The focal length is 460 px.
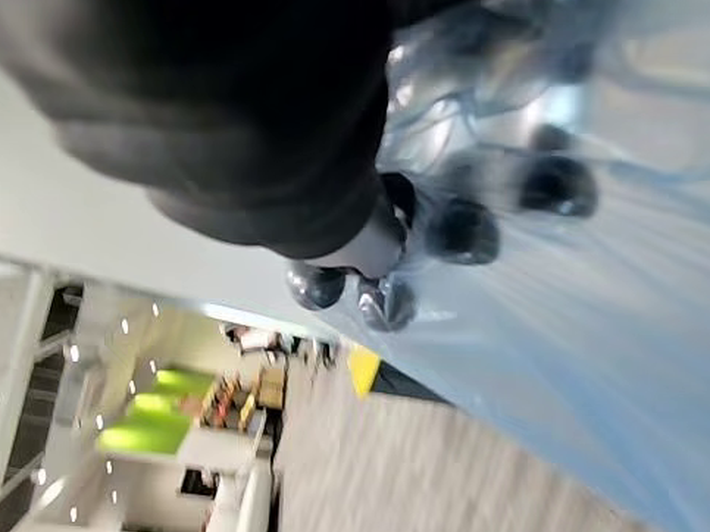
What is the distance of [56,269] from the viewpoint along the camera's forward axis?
158.6 centimetres

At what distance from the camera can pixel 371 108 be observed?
0.064m

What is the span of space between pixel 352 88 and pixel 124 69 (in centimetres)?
2.5

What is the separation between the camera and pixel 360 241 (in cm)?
12.8

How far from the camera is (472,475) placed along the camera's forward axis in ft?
4.107

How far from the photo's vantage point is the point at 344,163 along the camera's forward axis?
6.7 centimetres

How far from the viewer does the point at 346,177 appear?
2.72 inches

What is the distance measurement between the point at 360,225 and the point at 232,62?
1.58 inches

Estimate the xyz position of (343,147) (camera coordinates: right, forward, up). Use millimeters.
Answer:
(-1, 64, 16)

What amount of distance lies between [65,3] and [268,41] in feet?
0.057

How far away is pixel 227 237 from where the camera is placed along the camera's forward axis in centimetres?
11.1

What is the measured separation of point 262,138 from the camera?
55 millimetres

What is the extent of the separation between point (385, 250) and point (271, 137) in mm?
88

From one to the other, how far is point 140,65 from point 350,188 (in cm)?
3.4

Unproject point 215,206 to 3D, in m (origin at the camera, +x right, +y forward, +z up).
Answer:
(-0.020, 0.067, 0.009)

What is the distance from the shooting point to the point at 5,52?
4.5cm

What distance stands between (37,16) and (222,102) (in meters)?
0.017

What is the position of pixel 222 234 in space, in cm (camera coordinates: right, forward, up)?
(-3.0, 10.6, 0.7)
